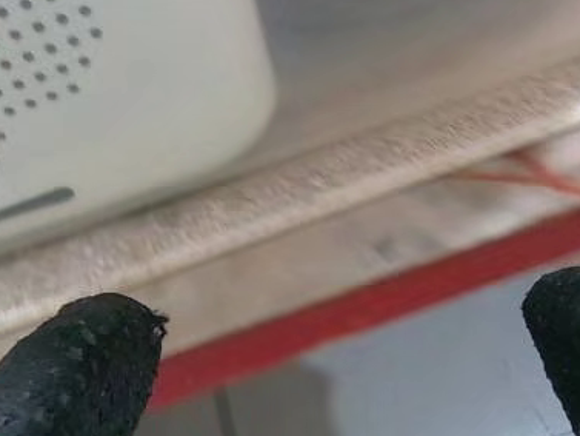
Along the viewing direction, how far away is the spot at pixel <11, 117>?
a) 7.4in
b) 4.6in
b
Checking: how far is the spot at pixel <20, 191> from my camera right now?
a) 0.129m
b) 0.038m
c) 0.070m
a
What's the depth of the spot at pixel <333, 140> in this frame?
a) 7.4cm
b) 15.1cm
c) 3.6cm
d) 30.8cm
b
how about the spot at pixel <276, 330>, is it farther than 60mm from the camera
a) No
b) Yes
b
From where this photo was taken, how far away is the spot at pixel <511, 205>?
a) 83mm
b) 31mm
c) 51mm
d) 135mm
d
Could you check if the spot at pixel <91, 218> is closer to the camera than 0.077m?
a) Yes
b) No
b
